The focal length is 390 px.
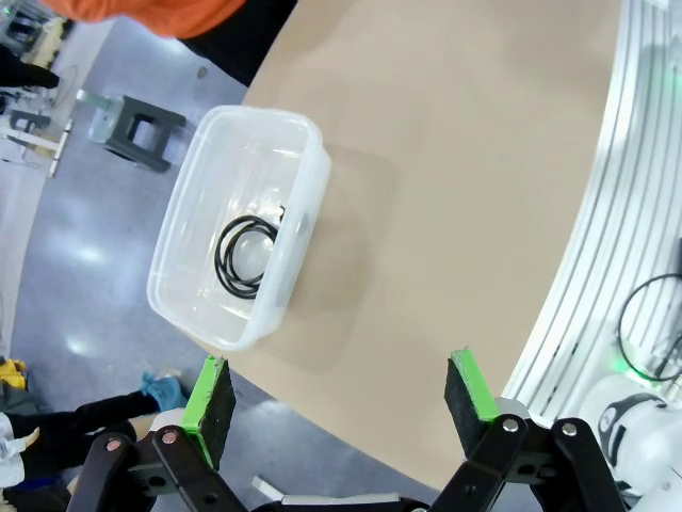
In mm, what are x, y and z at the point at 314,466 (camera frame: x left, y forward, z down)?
(105, 1505, 869)

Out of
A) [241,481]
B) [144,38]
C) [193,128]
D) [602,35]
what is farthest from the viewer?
[144,38]

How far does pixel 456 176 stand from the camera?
1.713ft

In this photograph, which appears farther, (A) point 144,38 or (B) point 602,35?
(A) point 144,38

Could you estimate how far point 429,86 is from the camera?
21.52 inches

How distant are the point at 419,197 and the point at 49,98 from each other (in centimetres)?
398.4

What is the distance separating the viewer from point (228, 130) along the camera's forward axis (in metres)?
0.577

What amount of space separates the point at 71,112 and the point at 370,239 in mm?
3244

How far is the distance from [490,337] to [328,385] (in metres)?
0.245

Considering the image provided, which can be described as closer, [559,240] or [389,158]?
[559,240]

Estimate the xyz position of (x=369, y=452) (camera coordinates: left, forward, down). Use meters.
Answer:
(-0.044, 0.526, 0.279)

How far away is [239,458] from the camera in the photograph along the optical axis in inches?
64.40

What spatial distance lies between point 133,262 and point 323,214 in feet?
5.906

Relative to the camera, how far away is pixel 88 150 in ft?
7.580

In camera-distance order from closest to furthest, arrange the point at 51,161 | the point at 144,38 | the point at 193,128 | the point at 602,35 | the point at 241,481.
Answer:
the point at 602,35, the point at 241,481, the point at 193,128, the point at 144,38, the point at 51,161

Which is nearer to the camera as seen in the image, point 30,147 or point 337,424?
point 337,424

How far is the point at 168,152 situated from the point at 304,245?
1.766 m

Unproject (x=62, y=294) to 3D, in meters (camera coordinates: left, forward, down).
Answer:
(1.987, 2.272, 0.222)

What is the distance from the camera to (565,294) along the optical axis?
0.579 metres

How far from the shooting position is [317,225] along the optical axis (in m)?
0.591

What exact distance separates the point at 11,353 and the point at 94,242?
187.4 cm

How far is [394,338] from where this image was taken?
531mm

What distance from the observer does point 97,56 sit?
2.491 m
